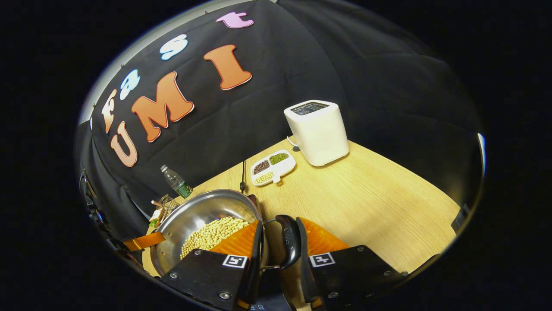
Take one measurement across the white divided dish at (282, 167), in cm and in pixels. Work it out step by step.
True span: about 15.4 cm
Edge pixels: (251, 179), (293, 158)
Span in the image = sqrt((293 - 251)^2 + (179 - 158)^2) = 47 px
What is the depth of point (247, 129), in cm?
64.6
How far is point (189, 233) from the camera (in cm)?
22.6
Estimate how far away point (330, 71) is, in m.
0.573
